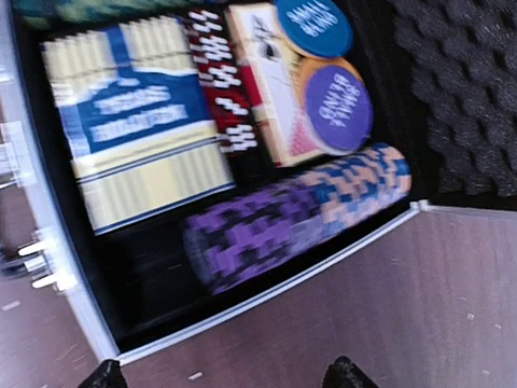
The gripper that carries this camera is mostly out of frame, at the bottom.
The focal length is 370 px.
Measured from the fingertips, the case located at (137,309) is 3 inches away.
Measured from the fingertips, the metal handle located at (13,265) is 5 inches away.
